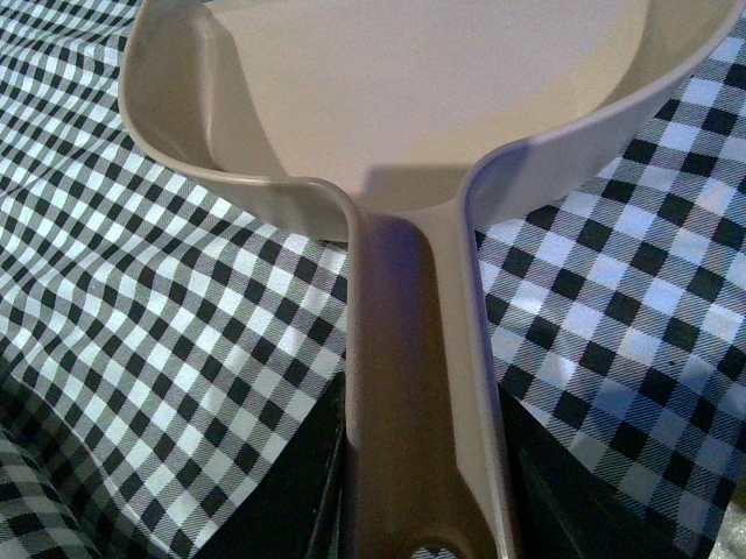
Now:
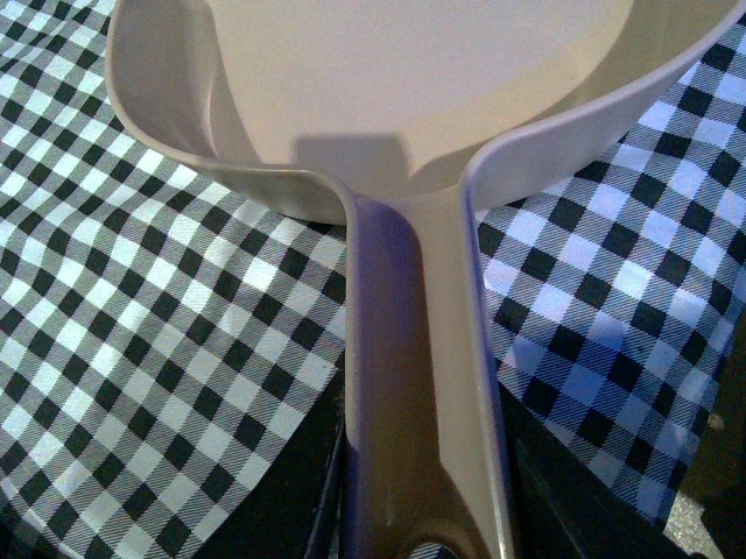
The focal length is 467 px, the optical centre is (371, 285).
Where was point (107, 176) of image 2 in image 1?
[188, 221]
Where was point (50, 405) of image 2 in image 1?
[142, 417]
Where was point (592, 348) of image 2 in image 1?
[623, 363]
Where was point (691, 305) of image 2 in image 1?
[727, 320]
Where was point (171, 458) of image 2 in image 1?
[240, 463]
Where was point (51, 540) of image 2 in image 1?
[143, 532]
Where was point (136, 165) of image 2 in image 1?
[212, 210]
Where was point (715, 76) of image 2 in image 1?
[739, 96]
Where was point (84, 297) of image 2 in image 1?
[169, 324]
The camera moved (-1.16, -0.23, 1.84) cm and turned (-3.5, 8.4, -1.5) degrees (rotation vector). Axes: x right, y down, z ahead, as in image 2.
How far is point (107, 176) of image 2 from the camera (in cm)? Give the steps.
Same point in image 1: (188, 221)
Lens distortion: small
With the camera's turn undone = (188, 221) rotated by (3.5, -8.4, 1.5) degrees = (103, 180)
Shift in x = 103 - 107 = -4 px, too small to triangulate
Depth by eye ≈ 21.5 cm
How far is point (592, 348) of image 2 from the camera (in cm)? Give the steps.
Same point in image 1: (623, 363)
Lens distortion: small
With the camera's turn undone = (623, 363) rotated by (3.5, -8.4, 1.5) degrees = (537, 335)
Shift in x = 537 - 592 = -55 px
Pixels from centre = 537 - 371 = 166 px
Depth = (focal length · move right - pixels from centre · move ahead) / shift = (467 · (-1.16) - 166 · 1.84) / (-55) = (-541.72 - 305.44) / (-55) = -847.16 / (-55) = 15.4 cm
